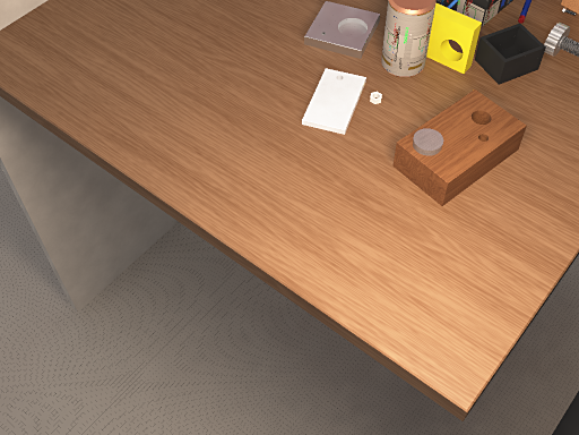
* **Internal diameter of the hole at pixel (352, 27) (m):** 0.046
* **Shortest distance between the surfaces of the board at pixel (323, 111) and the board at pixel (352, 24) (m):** 0.046
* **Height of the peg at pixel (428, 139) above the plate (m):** 0.010
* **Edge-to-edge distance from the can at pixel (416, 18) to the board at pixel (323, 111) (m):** 0.037
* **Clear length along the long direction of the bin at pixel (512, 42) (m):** 0.062
